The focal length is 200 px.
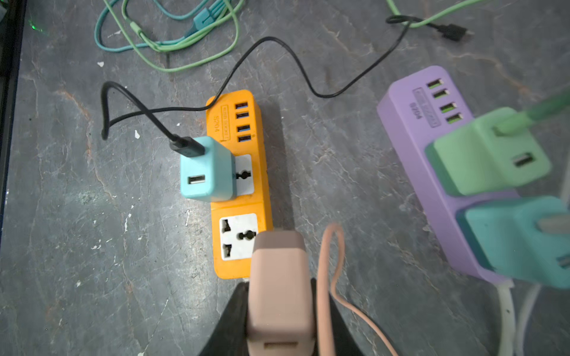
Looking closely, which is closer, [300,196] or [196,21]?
[300,196]

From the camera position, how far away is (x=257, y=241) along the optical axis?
9.8 cm

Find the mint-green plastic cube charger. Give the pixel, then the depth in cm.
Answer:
(490, 154), 11.1 cm

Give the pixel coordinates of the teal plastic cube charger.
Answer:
(518,240)

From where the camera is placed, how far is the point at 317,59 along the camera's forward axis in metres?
0.219

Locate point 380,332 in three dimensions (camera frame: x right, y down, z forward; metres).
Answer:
(0.087, 0.124, 0.169)

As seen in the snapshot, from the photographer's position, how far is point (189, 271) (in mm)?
203

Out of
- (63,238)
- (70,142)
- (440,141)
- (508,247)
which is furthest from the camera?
(70,142)

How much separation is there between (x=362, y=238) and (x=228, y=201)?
127 millimetres

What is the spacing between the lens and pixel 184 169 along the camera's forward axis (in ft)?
0.451

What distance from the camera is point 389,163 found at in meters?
0.190

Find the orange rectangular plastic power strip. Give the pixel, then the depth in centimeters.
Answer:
(239,190), 17.6 centimeters

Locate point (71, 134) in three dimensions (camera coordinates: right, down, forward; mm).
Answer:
(-263, -51, 253)

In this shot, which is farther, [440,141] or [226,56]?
[226,56]

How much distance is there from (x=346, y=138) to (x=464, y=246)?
0.121 metres

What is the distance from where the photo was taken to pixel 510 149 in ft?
0.353

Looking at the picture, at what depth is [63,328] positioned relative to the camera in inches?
8.40

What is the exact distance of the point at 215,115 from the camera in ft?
0.630

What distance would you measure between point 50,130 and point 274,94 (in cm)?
29.8

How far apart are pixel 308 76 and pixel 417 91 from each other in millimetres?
103
